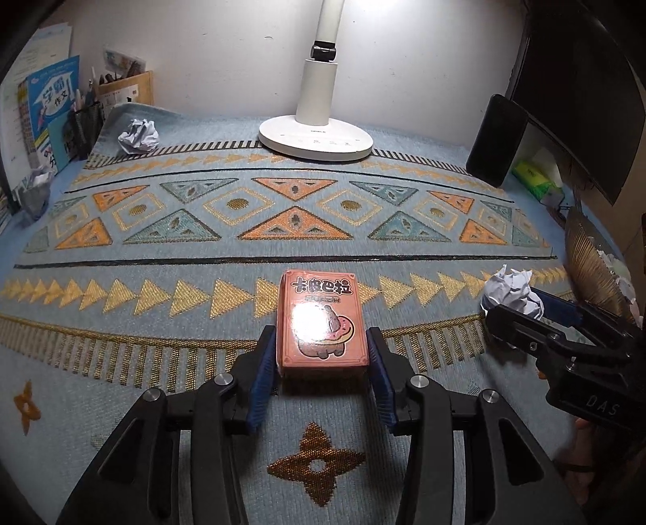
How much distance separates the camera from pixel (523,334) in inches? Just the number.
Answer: 3.7
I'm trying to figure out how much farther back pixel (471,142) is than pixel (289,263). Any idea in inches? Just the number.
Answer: 9.8
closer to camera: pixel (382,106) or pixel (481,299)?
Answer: pixel (481,299)
